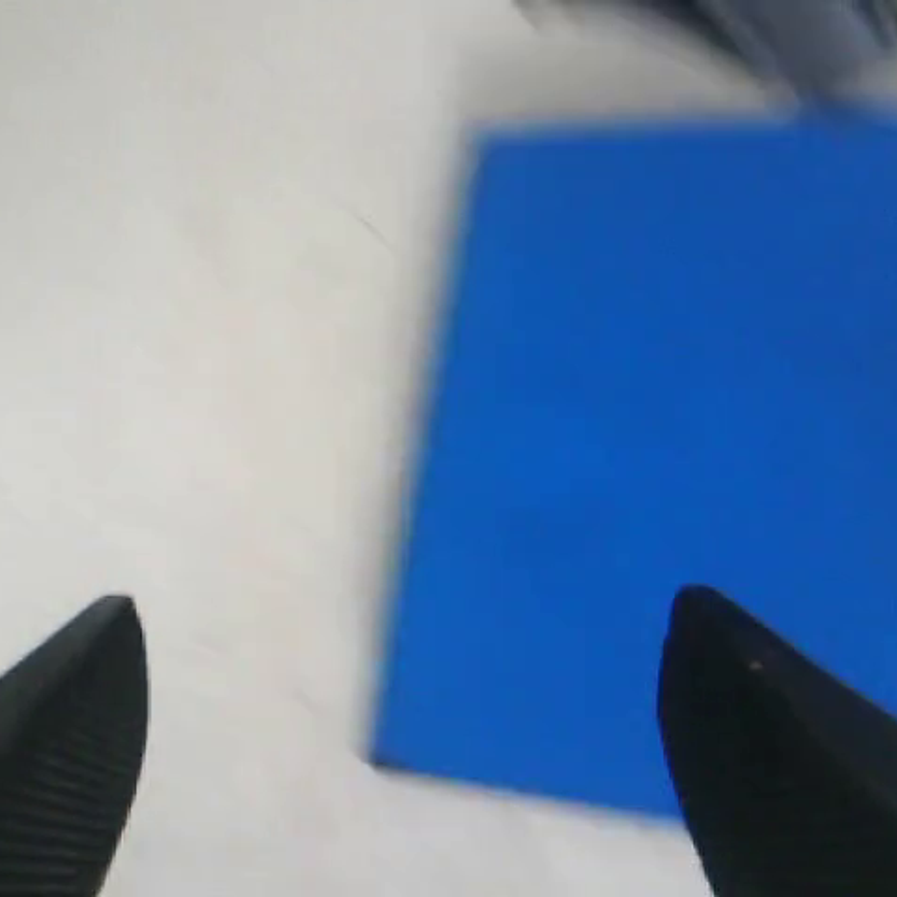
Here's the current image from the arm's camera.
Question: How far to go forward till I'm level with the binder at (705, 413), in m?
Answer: 0.12 m

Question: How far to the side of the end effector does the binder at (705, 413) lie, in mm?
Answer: right by 81 mm

